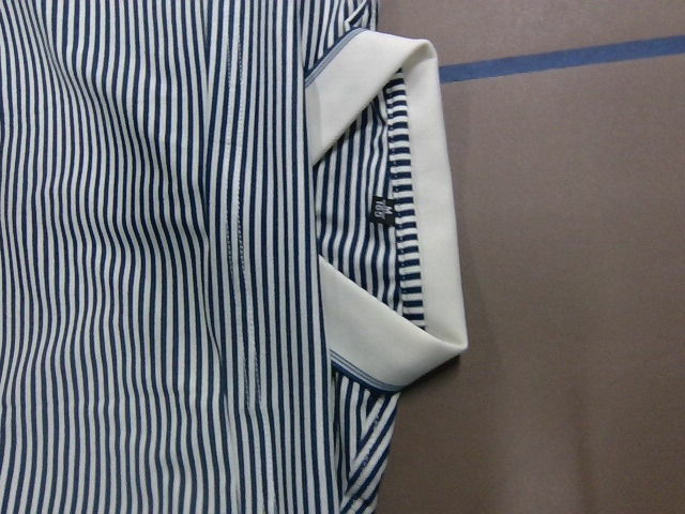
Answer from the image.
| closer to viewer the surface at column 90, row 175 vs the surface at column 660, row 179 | The surface at column 660, row 179. |
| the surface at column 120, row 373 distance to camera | 27 centimetres. |
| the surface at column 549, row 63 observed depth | 26 centimetres. |
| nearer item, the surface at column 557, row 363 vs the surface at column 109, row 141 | The surface at column 557, row 363. |
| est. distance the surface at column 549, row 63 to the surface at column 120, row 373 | 28 centimetres. |
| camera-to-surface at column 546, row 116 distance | 26 centimetres. |
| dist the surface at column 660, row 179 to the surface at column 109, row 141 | 30 centimetres. |
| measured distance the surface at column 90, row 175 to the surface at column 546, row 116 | 26 centimetres. |
